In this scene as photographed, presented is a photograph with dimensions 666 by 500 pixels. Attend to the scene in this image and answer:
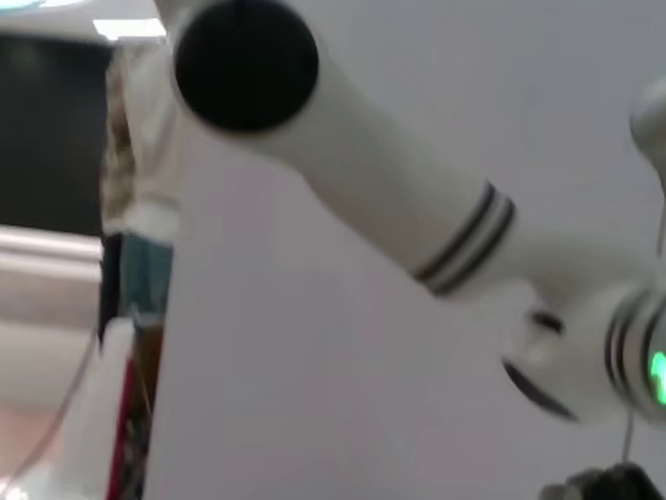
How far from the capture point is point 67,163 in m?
4.330

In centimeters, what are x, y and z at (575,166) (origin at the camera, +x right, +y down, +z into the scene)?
(17.9, -6.2, 74.4)

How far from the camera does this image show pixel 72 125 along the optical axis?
14.185ft

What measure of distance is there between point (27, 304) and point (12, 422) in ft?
3.853

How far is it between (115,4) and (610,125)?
150.50 inches

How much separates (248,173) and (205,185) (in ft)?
0.128

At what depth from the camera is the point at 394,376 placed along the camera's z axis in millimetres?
784

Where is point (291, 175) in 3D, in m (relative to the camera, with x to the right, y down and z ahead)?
(-0.033, -0.059, 0.795)

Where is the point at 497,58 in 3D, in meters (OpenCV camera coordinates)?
(0.123, -0.143, 0.751)

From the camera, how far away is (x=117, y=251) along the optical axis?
2196 mm

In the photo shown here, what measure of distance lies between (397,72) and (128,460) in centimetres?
139.9

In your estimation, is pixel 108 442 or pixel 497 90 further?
pixel 108 442

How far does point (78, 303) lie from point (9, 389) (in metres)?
0.699

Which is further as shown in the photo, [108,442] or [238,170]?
[108,442]

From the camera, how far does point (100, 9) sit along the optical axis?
427.4cm

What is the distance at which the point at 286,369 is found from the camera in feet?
2.640

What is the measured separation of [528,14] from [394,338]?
26.5 cm

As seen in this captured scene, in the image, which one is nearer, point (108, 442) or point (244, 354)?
point (244, 354)

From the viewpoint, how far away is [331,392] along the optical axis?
797mm

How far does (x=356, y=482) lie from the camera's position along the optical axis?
796 millimetres

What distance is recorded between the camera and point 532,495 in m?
0.765
